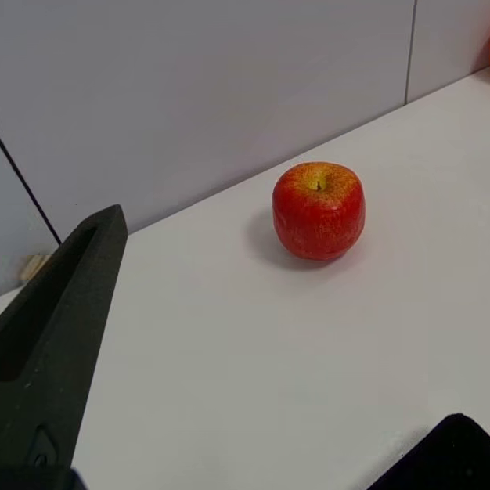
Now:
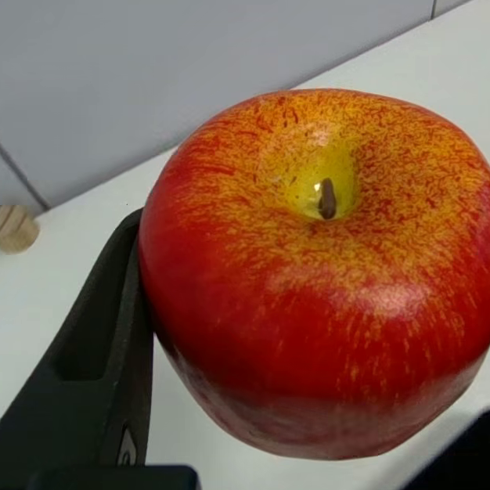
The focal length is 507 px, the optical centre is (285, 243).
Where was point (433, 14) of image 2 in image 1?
[405, 101]
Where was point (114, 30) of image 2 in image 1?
[140, 110]
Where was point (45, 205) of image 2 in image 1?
hidden
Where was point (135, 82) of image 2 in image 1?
[153, 153]
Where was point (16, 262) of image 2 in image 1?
hidden
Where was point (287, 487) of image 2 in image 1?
out of view
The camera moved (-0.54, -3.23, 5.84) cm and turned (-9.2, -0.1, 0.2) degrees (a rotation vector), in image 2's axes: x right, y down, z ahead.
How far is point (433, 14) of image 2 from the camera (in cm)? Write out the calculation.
Match in image 1: (405, 101)
Lens distortion: small
Without the rotation = (405, 101) rotated by (9.2, 0.1, -0.2) degrees = (413, 8)
Parallax in x = 413 - 433 = -20 px
Pixels from centre = 413 - 285 = 128 px
Depth = (focal length * move right - pixels from centre * move ahead) / parallax = (507 * (-0.54) - 128 * 5.84) / (-20) = (-273.78 - 747.52) / (-20) = -1021.3 / (-20) = 51.1 cm
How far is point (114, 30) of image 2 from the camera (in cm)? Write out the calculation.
Match in image 1: (140, 110)
Lens distortion: small
Without the rotation = (140, 110) rotated by (9.2, 0.1, -0.2) degrees = (132, 19)
Parallax in x = 132 - 114 = 18 px
Pixels from centre = 132 - 285 = -153 px
Depth = (focal length * move right - pixels from centre * move ahead) / parallax = (507 * (-0.54) - (-153) * 5.84) / 18 = (-273.78 - (-893.52)) / 18 = 619.74 / 18 = 34.4 cm
